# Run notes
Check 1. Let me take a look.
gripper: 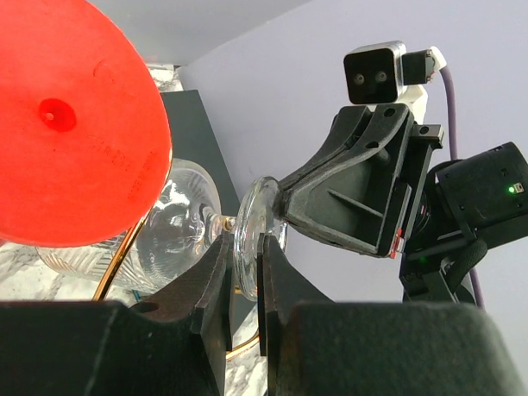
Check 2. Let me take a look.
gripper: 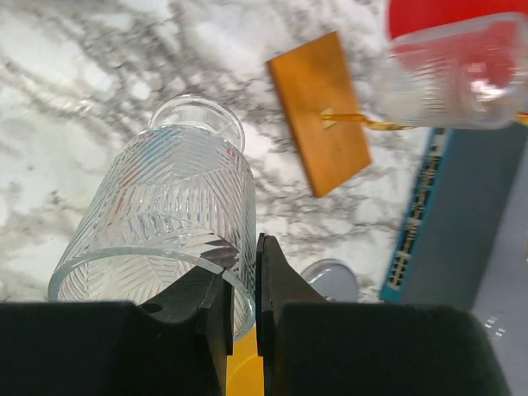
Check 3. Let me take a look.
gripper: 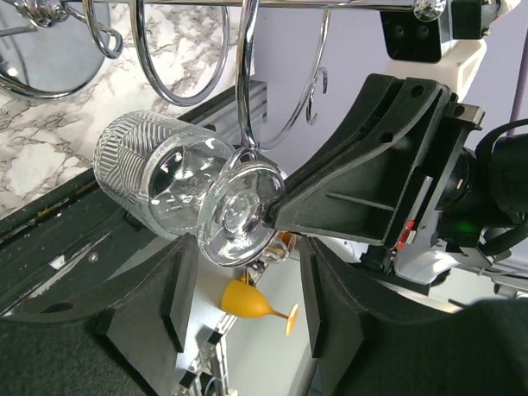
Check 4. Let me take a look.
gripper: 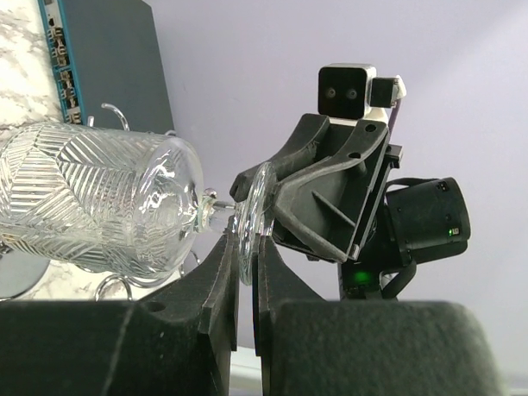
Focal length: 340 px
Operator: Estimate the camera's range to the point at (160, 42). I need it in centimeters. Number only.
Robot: 86.2
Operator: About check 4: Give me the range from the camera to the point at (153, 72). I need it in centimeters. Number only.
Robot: 76.3
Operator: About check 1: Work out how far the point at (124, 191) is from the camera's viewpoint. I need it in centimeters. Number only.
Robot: 10.5
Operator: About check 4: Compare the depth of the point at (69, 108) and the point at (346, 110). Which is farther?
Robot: point at (69, 108)
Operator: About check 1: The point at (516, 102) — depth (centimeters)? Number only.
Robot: 49.7
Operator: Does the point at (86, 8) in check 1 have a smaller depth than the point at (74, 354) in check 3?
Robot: no
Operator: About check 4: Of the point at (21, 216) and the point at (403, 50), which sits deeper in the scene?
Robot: point at (403, 50)
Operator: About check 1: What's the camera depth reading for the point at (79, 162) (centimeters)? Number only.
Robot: 9.4
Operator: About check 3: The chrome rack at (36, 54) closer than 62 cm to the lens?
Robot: yes
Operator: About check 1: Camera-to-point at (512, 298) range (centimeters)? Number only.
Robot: 56.0
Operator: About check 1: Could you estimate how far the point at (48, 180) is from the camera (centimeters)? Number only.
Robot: 8.6
